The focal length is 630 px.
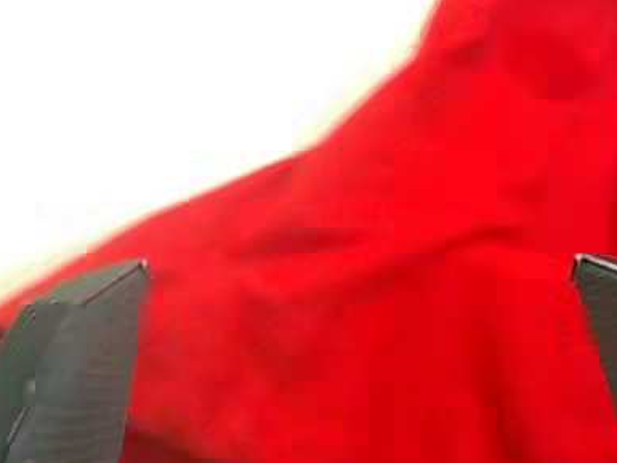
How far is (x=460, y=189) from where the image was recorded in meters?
0.208

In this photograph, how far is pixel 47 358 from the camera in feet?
0.215

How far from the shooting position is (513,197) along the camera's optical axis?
0.209 m

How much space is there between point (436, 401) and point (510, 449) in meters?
0.023

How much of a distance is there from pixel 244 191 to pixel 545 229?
3.89 inches

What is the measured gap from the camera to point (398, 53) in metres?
0.253

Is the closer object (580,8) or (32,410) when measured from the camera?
(32,410)

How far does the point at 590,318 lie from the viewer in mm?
96

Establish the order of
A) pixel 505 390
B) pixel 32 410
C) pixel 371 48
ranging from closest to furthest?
pixel 32 410 → pixel 505 390 → pixel 371 48

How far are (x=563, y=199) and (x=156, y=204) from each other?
0.443 feet

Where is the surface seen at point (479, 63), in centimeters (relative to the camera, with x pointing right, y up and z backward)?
(6.8, 6.7, -25.3)

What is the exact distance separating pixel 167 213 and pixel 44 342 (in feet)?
0.423

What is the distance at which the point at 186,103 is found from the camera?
0.725 ft

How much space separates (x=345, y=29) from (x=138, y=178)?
109 millimetres

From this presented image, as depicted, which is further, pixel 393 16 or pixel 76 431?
pixel 393 16

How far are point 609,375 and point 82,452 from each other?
0.234ft

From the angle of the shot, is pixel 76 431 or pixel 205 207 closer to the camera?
pixel 76 431

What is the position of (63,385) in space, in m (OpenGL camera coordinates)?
(-0.026, -0.016, -0.066)

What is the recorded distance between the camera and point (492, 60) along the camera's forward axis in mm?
255

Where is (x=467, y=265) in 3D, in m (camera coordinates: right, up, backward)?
(0.048, -0.010, -0.194)

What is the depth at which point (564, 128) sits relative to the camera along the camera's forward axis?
0.756 feet

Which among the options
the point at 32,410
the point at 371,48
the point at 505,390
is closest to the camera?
the point at 32,410

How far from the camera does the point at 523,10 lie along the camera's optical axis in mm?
273
